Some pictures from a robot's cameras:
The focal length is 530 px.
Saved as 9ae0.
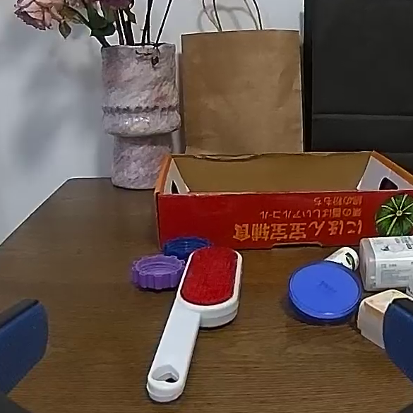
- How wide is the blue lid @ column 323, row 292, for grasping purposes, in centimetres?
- 6.7 centimetres
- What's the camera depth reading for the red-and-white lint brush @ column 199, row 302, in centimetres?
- 43.3 centimetres
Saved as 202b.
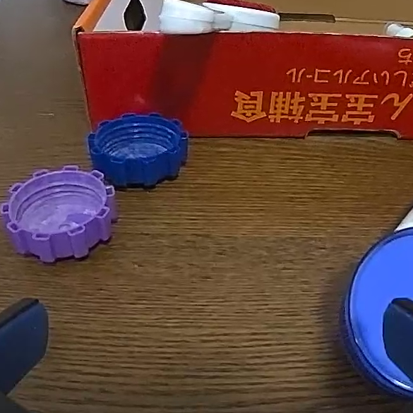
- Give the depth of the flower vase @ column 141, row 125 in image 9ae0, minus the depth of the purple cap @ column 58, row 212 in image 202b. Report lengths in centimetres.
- 59.2 centimetres
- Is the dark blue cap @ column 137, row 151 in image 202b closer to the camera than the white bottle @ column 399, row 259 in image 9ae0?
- Yes
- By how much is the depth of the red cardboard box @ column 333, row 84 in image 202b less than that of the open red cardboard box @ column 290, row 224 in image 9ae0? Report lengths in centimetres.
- 31.2 centimetres
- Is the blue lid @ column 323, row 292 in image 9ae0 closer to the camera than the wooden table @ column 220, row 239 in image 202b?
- No
